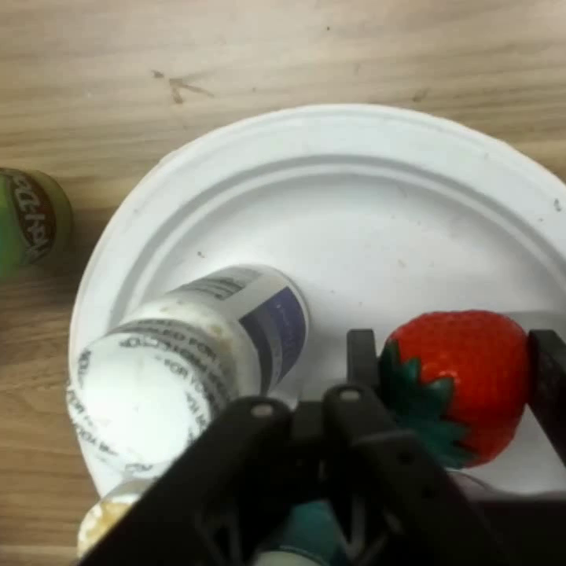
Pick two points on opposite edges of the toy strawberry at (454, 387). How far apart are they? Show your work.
Real span ≈ 4.3 cm
Edge pixels: (452, 312), (457, 466)
Span in the image = √((457 - 452)² + (466 - 312)²) = 154 px
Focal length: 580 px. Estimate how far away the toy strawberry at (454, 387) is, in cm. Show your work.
Distance = focal length × real span / span in the image = 580 × 4.3 / 154 = 16.2 cm
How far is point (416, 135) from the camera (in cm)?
17.6
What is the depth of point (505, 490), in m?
0.21
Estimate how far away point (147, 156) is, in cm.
21.9
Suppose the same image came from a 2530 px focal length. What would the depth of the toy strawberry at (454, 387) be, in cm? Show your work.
Distance = focal length × real span / span in the image = 2530 × 4.3 / 154 = 70.6 cm
